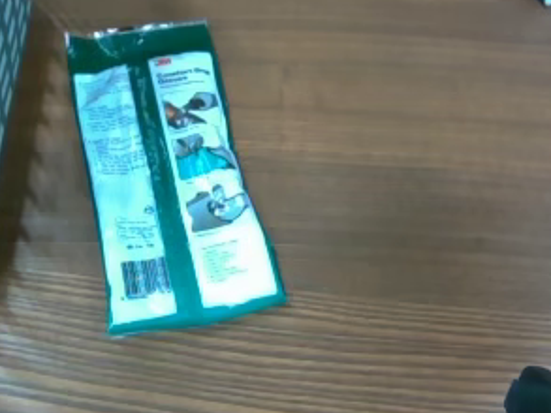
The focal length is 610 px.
Question: If the camera panned right, would the packet near 185,246's distance from the centre of the view grow?
Answer: yes

Question: For the packet near 185,246 to come late in a sideways sweep across the picture, which side should the sweep start on, left or right?
Answer: right

